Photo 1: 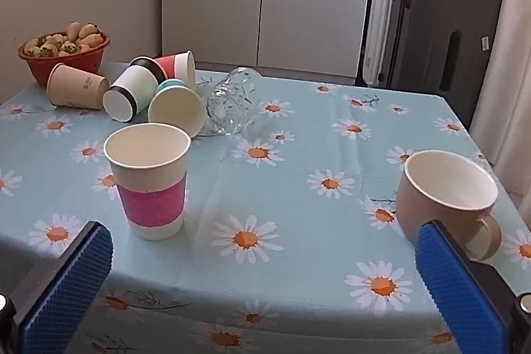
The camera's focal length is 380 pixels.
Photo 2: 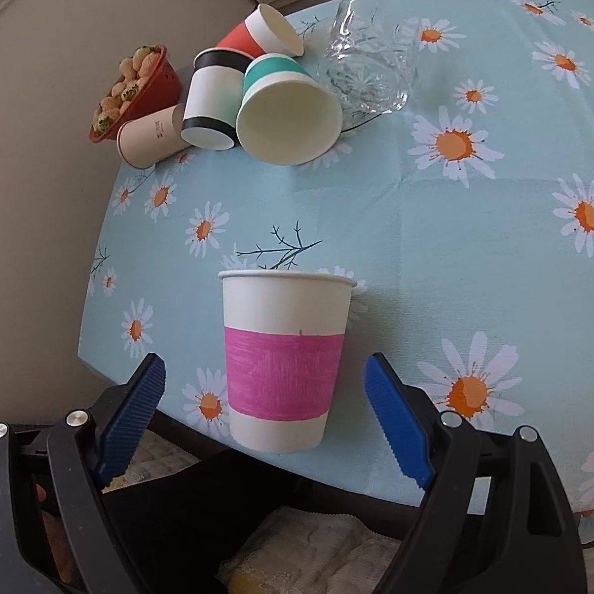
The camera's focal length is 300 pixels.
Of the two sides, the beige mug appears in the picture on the left.
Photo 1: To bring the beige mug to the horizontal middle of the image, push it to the left.
